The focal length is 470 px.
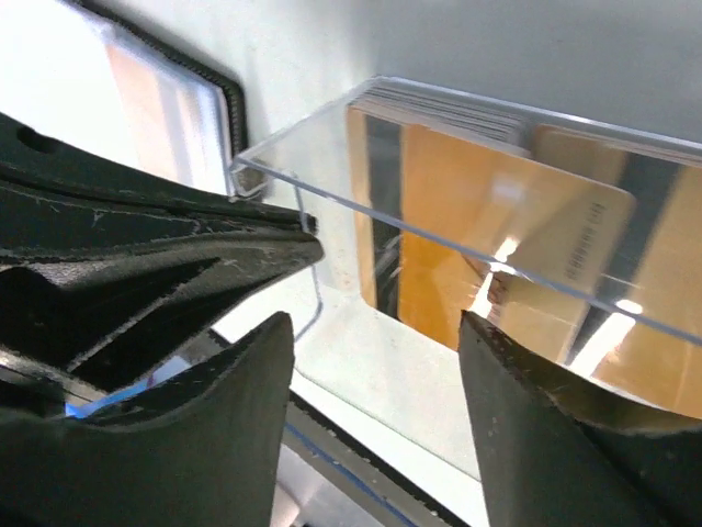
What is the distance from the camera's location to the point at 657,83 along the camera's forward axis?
0.105 m

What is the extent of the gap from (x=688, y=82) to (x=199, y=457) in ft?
0.406

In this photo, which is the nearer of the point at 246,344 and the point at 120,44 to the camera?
the point at 246,344

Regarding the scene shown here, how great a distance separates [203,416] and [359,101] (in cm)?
10.2

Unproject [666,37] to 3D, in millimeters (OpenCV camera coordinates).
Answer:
(69, -49, 98)

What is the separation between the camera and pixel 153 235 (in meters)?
0.119

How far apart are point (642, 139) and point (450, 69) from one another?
0.055 m

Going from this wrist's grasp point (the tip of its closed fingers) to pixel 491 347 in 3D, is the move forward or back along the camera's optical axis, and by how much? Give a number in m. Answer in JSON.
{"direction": "back", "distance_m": 0.042}

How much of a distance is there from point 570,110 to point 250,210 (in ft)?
0.307

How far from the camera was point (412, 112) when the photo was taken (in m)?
0.134

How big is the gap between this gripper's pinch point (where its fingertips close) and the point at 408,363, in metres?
0.108

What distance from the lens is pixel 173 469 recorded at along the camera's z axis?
6.3cm

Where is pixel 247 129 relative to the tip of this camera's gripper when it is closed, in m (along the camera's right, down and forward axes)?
(-0.054, -0.078, 0.066)

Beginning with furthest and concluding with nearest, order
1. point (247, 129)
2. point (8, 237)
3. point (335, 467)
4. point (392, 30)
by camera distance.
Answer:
point (335, 467) > point (247, 129) > point (392, 30) > point (8, 237)

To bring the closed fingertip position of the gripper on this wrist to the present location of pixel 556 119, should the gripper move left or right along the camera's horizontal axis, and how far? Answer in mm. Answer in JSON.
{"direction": "right", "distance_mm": 47}

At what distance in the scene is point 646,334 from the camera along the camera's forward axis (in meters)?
0.139

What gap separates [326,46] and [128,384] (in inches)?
4.95

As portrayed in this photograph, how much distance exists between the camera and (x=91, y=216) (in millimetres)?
112

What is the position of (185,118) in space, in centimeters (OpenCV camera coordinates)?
(-7.6, -6.7, 22.2)

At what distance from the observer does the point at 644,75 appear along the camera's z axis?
0.345 feet

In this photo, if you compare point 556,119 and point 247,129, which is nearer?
point 556,119

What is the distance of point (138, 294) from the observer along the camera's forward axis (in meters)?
0.134

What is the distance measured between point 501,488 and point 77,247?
4.12 inches

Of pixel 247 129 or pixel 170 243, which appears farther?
pixel 247 129

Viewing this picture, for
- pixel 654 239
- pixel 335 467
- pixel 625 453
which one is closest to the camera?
pixel 625 453

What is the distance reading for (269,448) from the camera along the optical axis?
11.5cm

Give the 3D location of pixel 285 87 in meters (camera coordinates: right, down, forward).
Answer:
(-0.025, -0.068, 0.184)
